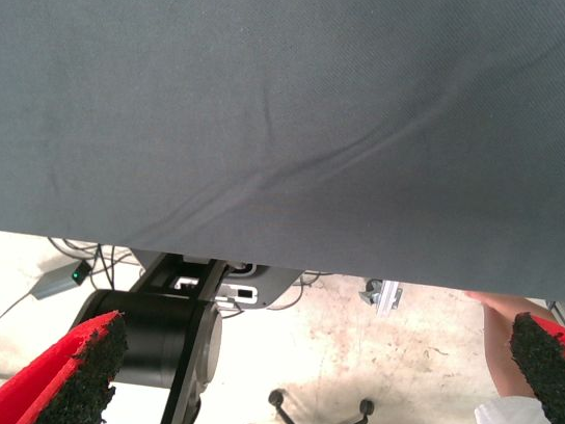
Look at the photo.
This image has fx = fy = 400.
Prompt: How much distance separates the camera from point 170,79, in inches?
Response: 7.3 inches

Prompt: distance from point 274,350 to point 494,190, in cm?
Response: 130.6 centimeters

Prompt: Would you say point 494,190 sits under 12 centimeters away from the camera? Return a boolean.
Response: false

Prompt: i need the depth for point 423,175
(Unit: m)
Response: 0.202 meters

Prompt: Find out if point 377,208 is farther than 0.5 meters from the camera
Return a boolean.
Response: false

